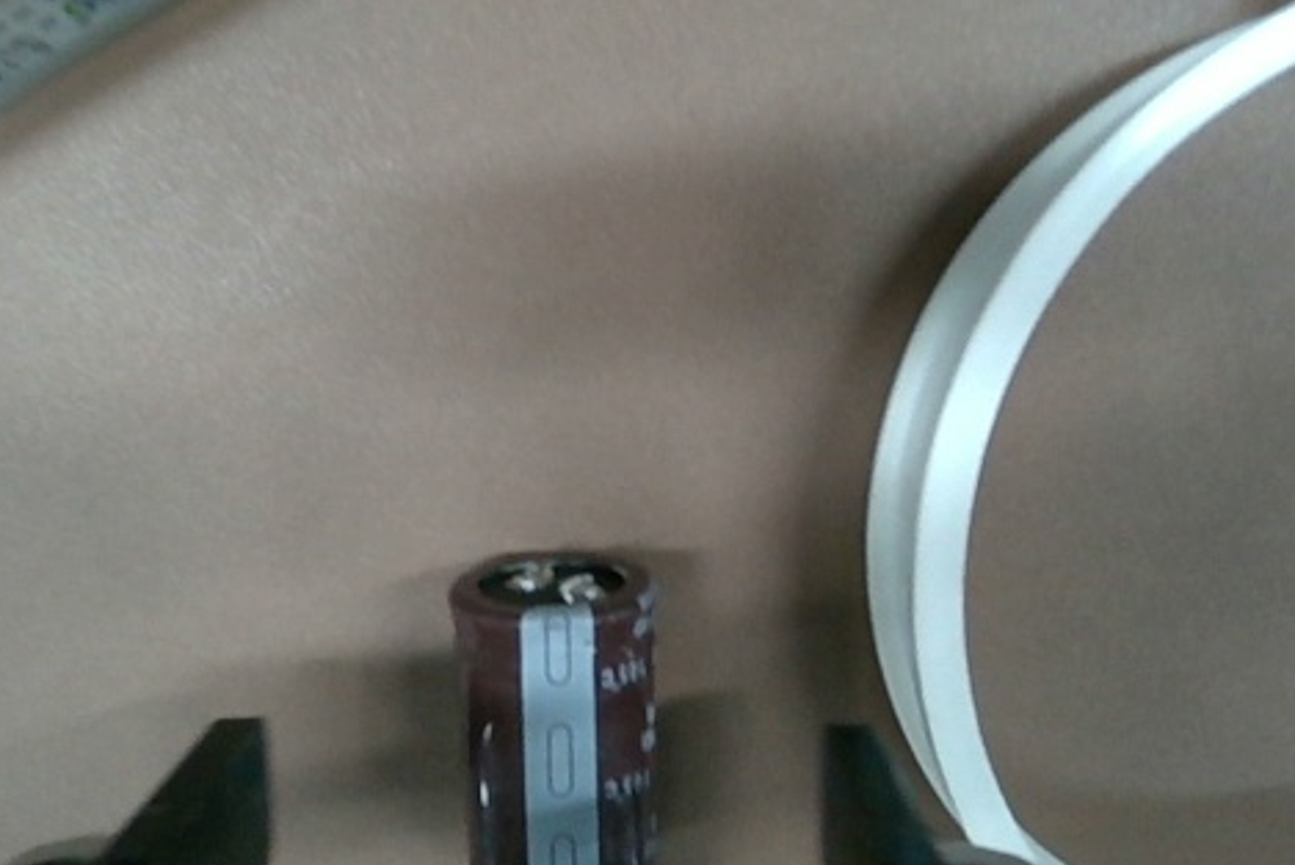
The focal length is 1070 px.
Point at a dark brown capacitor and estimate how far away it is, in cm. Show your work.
Location: (556, 797)
Opposite edges: (471, 795), (650, 789)
Apparent size = √((650 - 471)² + (795 - 789)²) = 179 px
Actual size ≈ 2.5 cm
Depth = focal length × actual size / apparent size = 1070 × 2.5 / 179 = 14.9 cm
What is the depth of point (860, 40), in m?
0.16
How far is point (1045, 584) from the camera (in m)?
0.17
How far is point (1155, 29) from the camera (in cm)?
16.0
